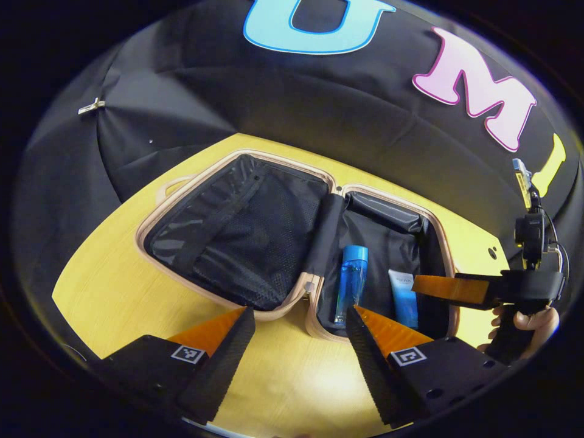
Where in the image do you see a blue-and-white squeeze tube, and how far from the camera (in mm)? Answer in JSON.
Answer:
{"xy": [404, 297], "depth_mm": 251}

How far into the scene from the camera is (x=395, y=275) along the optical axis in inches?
11.42

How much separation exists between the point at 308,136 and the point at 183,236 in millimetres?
433

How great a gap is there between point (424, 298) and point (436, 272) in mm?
57

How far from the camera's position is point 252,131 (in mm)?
553

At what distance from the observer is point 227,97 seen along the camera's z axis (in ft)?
1.43

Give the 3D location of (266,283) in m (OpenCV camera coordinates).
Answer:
(-0.031, 0.086, 0.222)

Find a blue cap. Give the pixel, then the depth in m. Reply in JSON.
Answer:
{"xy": [356, 253], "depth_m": 0.283}

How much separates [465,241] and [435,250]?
28.4cm

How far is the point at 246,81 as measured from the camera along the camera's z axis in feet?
1.22

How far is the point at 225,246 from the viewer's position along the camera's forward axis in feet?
0.82

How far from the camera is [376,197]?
36.1 cm

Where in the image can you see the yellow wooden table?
[115,292]

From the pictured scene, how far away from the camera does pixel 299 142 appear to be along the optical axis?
1.764 feet

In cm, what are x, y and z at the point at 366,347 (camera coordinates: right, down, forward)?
(3.9, 8.1, 8.1)

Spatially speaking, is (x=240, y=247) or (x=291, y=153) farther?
(x=291, y=153)

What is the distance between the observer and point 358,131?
421 millimetres

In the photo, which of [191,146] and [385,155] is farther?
[191,146]

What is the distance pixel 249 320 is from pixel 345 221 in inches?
11.41

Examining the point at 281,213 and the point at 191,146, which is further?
the point at 191,146
